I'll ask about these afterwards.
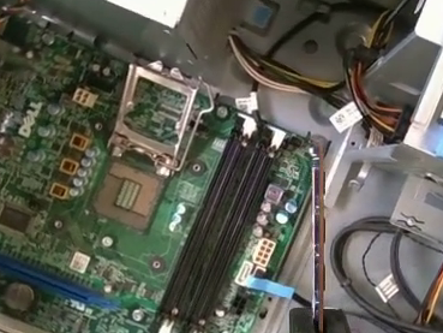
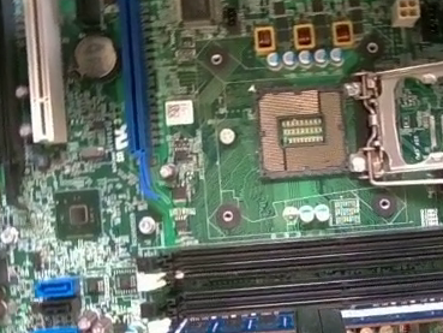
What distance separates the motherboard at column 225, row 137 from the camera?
Estimated at 22.8 centimetres.
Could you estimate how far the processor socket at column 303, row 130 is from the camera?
Looks like 22.5 centimetres.
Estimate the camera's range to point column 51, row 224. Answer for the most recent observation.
Roughly 24.2 centimetres from the viewpoint.
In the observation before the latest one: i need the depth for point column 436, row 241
I'd estimate 28.3 centimetres.
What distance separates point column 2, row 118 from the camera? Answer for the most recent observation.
Somewhere near 23.5 centimetres.
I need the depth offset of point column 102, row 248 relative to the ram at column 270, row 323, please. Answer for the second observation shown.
Roughly 3.1 centimetres farther from the camera.
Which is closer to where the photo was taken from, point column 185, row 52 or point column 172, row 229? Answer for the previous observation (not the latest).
Point column 185, row 52.
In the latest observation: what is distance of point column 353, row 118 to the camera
22.3 centimetres, roughly.
